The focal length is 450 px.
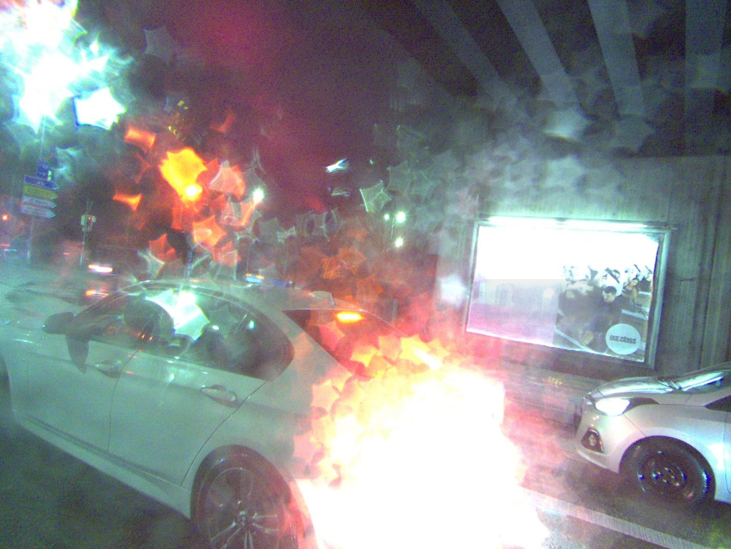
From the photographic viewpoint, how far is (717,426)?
3.92m

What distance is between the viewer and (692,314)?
9.21 meters

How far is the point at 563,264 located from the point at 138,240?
1944 inches

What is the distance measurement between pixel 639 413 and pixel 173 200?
61557 millimetres

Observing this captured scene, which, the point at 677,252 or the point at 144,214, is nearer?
the point at 677,252

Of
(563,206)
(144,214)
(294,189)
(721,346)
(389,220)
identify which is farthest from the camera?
(144,214)

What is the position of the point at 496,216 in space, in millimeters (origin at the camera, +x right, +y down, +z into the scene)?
(2903, -1236, 10303)

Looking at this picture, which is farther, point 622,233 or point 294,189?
point 294,189

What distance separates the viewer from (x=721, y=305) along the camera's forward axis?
906cm

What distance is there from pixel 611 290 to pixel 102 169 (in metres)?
58.5

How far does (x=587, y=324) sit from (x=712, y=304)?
85.2 inches

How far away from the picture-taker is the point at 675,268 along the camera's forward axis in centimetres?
938

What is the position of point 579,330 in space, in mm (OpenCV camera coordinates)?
(4575, 1161, 9937)

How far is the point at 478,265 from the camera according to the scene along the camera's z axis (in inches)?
430

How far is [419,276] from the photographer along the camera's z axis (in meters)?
15.7

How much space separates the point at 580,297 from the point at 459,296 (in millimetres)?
2612

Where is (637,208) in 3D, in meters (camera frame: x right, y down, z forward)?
(5.62, -1.31, 9.75)

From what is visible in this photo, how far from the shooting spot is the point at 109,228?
53218 mm

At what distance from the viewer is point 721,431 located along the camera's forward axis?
3.91 meters

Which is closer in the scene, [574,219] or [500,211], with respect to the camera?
[574,219]

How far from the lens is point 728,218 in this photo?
360 inches

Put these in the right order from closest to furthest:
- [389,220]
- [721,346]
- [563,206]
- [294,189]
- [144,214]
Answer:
[721,346] < [563,206] < [294,189] < [389,220] < [144,214]

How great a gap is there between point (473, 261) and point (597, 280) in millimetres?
2623
